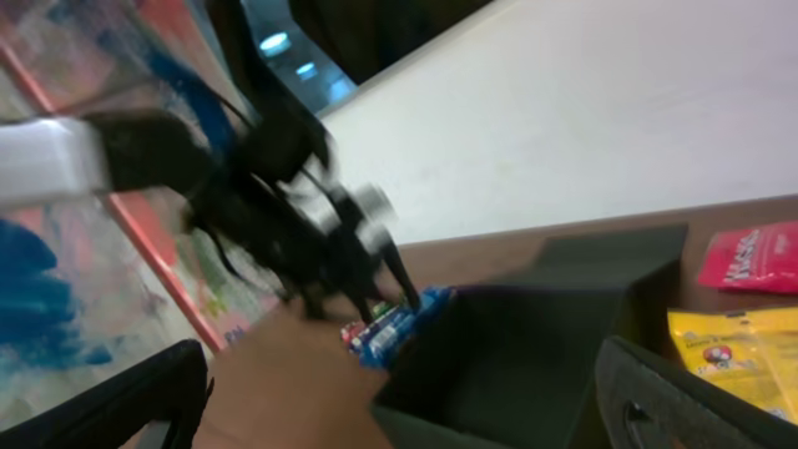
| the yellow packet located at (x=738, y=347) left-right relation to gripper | Right |
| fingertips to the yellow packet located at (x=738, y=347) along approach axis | 16.8 cm |
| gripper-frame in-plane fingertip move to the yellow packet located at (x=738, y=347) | 26.0 cm to the right and 14.2 cm down |
